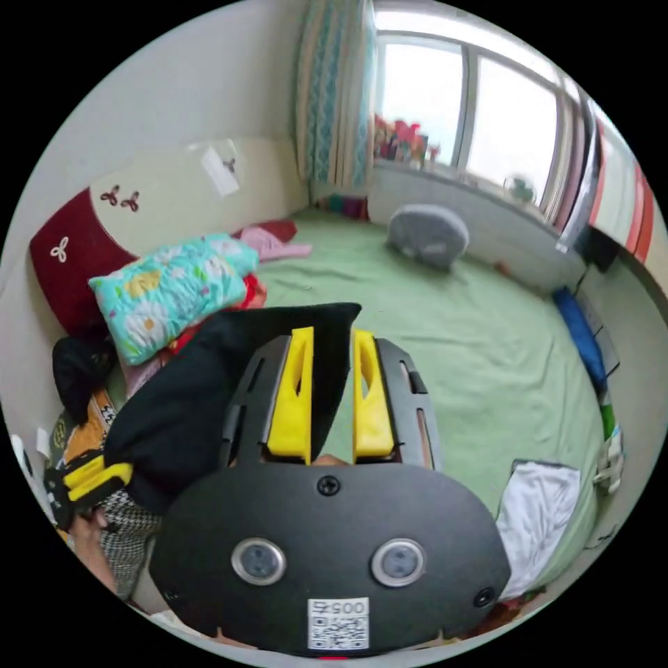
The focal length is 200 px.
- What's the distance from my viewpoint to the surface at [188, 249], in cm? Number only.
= 49.9
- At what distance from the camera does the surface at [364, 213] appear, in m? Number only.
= 1.210
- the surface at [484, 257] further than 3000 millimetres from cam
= No
